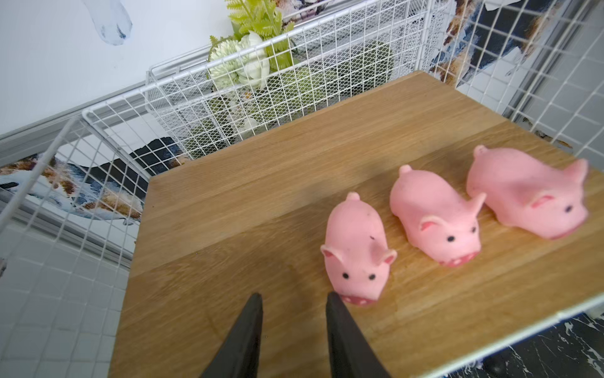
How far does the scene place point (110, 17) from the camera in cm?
28.0

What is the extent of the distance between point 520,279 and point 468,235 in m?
0.034

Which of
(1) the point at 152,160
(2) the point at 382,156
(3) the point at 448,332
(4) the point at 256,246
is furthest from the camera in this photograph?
(1) the point at 152,160

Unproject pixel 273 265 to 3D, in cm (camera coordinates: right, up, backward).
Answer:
(-1.3, -4.5, -12.6)

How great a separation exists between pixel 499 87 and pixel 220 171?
750mm

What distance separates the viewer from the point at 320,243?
127 mm

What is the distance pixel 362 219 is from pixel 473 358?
0.222ft

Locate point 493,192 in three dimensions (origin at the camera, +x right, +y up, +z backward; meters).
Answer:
(0.101, -0.004, -0.107)

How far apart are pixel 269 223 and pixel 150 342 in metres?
0.088

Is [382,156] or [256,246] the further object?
[382,156]

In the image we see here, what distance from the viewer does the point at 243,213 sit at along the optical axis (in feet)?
0.505

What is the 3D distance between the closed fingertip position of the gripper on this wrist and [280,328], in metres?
0.022

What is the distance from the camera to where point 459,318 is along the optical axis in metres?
0.094

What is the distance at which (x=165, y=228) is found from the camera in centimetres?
16.1

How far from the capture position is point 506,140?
14.2 centimetres

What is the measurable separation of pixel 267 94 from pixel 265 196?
0.133 m

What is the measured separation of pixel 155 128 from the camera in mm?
391

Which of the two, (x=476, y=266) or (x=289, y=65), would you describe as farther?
(x=289, y=65)

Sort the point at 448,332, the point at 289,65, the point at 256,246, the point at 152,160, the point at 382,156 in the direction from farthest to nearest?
1. the point at 152,160
2. the point at 289,65
3. the point at 382,156
4. the point at 256,246
5. the point at 448,332

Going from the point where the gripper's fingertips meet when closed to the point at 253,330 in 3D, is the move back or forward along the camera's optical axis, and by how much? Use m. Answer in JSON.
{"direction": "back", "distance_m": 0.023}

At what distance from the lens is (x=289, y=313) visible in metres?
0.109

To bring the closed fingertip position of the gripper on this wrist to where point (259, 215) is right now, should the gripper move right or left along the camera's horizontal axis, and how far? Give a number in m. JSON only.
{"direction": "left", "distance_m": 0.026}

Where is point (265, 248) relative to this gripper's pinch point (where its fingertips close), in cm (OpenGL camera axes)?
(-1.9, 1.3, -3.8)

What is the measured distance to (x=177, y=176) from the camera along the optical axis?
19.6cm

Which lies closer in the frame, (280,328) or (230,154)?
(280,328)

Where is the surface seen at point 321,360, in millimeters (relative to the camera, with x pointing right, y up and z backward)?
(12, -74, -95)

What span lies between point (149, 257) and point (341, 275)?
13.4 centimetres
